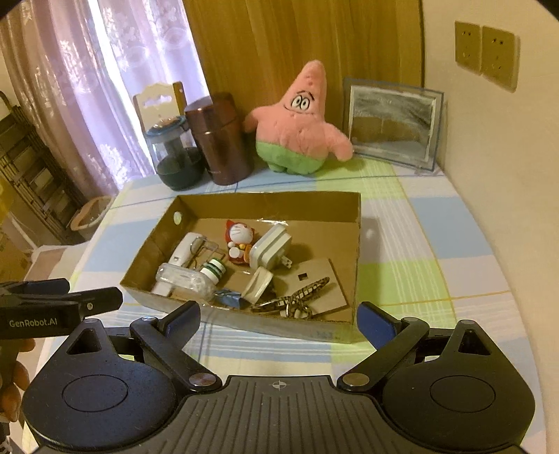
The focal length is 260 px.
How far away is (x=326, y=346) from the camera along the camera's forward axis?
29.6 cm

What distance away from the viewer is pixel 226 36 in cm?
41.3

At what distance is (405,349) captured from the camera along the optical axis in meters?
0.068

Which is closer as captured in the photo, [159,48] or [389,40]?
[389,40]

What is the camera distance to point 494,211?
12.37 inches

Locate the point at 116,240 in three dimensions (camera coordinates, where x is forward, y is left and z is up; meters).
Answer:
(0.514, 0.373, 0.003)

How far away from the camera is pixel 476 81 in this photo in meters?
0.274

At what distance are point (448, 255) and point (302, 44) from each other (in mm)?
488

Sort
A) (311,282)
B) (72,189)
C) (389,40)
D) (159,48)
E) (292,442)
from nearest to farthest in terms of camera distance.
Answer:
1. (292,442)
2. (311,282)
3. (389,40)
4. (159,48)
5. (72,189)

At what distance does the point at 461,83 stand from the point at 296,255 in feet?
1.435

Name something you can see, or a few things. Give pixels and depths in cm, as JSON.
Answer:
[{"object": "green-striped cap", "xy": [214, 270], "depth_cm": 37.4}, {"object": "white plug adapter", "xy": [271, 246], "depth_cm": 34.7}, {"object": "patterned clip", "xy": [297, 297], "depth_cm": 31.7}]

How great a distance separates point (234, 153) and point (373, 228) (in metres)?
0.326

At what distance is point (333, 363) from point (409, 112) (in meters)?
0.480

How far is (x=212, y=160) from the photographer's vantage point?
1.760ft

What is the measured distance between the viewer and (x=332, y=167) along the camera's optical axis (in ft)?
1.770

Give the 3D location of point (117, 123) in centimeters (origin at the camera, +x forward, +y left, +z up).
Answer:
(130.5, 102.8, 75.4)

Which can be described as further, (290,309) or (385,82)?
(385,82)

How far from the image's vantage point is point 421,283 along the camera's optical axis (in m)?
0.325
